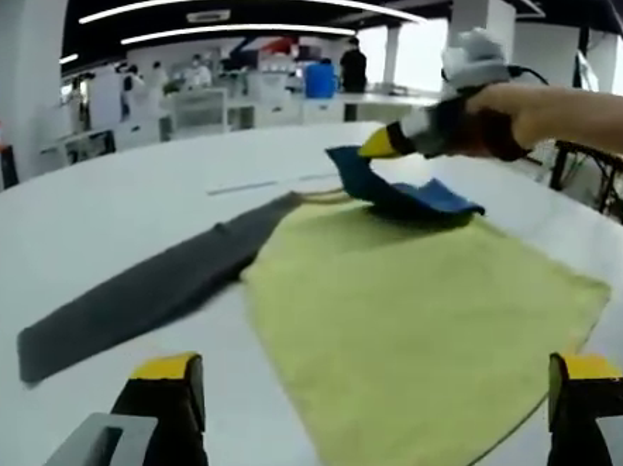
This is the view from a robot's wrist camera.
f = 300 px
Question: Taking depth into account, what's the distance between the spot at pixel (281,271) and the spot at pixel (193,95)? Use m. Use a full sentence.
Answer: From the spot at pixel (281,271) to the spot at pixel (193,95) it is 2.196 meters.

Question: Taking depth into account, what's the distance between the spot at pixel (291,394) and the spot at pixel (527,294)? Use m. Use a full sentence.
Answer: From the spot at pixel (291,394) to the spot at pixel (527,294) it is 0.257 meters.

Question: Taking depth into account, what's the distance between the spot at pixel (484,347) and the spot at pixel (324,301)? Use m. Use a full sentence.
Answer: From the spot at pixel (484,347) to the spot at pixel (324,301) it is 0.146 meters.

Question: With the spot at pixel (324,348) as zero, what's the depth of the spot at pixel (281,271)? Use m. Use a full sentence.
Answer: In this image, the spot at pixel (281,271) is behind the spot at pixel (324,348) by roughly 0.083 meters.

